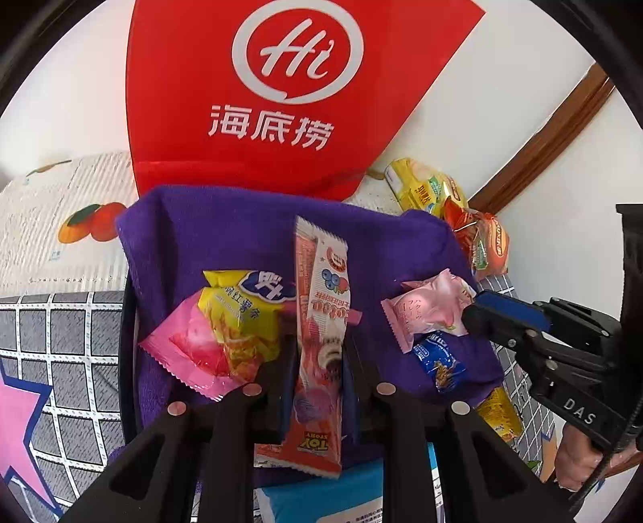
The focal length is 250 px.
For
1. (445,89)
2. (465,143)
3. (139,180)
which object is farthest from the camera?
(465,143)

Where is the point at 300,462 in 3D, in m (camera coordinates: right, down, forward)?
(-0.007, 0.078, 0.084)

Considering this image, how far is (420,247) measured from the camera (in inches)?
10.78

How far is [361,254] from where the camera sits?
0.796 ft

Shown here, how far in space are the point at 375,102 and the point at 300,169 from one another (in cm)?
8.9

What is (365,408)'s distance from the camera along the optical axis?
0.072 metres

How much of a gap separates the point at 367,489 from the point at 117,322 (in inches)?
7.50

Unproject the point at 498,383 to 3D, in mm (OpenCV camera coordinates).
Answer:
(195, 112, 196)

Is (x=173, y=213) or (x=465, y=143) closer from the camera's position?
(x=173, y=213)

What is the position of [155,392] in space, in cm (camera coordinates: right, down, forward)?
(-9.0, 6.3, 10.5)

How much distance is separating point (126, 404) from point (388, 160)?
0.444 metres

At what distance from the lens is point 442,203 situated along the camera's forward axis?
0.309 m

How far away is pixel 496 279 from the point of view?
0.367 m

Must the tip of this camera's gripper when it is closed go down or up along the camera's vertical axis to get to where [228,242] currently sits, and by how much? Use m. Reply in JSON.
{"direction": "up", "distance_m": 0.064}

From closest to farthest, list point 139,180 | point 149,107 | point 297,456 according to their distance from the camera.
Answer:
point 297,456, point 149,107, point 139,180

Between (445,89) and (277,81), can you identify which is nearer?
(277,81)

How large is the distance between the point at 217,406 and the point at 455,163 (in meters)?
0.539

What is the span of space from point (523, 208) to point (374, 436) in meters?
0.666

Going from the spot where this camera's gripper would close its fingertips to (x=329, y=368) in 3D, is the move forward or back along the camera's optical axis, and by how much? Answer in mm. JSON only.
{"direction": "back", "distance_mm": 26}

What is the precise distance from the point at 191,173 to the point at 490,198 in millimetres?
652

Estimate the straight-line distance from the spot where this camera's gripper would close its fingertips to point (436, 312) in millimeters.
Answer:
112

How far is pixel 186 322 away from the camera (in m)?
0.126

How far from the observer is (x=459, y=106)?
0.272 metres

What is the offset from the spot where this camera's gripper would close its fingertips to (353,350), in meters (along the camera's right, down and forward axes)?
(0.016, -0.004, -0.027)

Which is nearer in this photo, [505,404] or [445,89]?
[505,404]

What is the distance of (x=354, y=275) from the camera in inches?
8.98

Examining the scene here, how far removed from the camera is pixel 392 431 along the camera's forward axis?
5.9 cm
